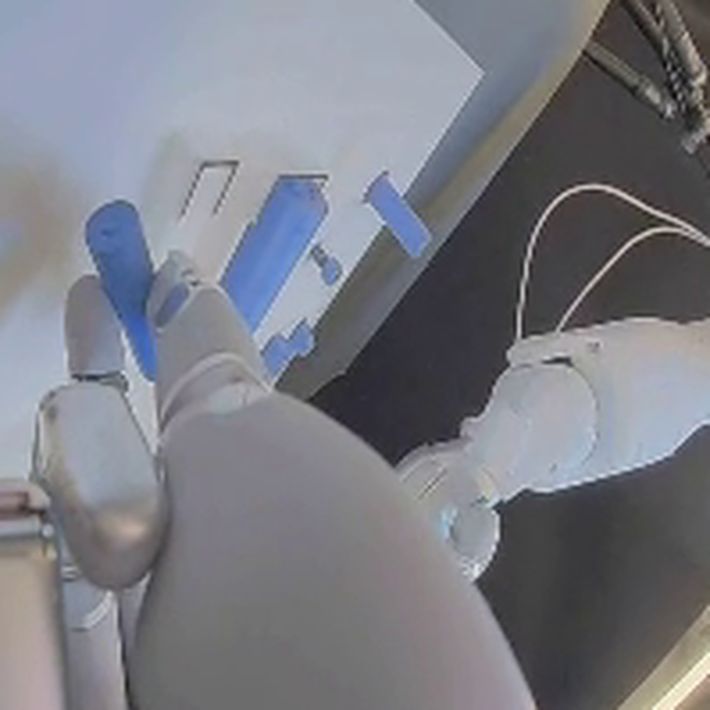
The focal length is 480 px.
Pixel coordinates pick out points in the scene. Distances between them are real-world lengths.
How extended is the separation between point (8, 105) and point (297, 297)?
251 mm

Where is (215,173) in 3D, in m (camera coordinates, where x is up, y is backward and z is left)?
(0.047, -0.145, 0.042)

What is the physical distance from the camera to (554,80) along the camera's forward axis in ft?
2.046

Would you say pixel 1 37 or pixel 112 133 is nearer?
pixel 1 37

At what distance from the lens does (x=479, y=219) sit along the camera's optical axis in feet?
2.663

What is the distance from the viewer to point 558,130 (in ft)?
2.370

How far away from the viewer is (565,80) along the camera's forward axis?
691 millimetres

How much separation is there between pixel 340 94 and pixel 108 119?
11.6 centimetres

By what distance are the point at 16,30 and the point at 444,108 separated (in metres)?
0.295

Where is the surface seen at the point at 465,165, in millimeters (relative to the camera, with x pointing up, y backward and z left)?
(164, -524, -125)

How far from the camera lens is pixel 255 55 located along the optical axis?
5.64 inches

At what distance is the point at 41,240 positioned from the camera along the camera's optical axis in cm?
11.4

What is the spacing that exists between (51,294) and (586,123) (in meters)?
0.785

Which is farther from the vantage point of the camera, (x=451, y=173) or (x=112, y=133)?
(x=451, y=173)

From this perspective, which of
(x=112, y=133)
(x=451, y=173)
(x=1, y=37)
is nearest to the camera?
(x=1, y=37)

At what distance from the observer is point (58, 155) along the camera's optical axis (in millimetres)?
103

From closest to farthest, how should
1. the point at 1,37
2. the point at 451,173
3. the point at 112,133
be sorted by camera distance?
the point at 1,37 < the point at 112,133 < the point at 451,173

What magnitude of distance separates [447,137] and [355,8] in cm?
22.7

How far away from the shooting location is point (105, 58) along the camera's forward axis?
0.321 feet

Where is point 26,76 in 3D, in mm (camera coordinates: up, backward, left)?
(52, -82, 67)

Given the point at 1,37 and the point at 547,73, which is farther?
the point at 547,73

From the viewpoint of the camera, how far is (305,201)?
7.02 inches

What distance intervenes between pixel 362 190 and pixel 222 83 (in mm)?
169
